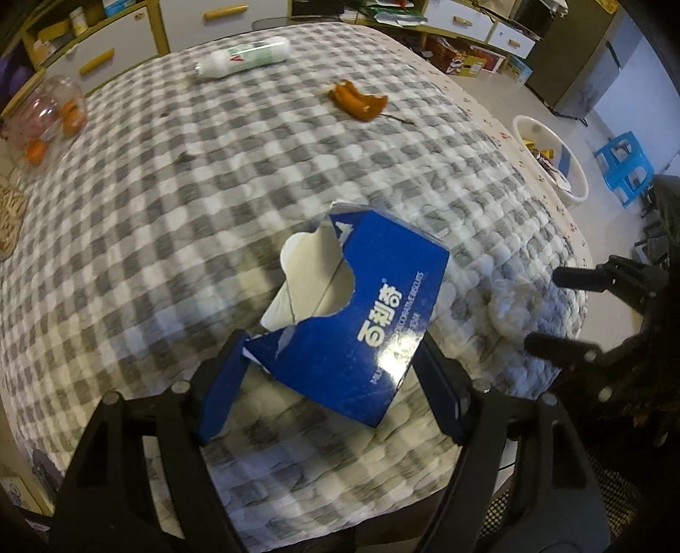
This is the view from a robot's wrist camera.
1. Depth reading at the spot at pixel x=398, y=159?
Around 210 mm.
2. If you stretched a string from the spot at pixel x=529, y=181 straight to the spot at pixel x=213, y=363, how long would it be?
It comes to 353 mm.
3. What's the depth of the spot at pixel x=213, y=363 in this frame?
Approximately 86 mm.
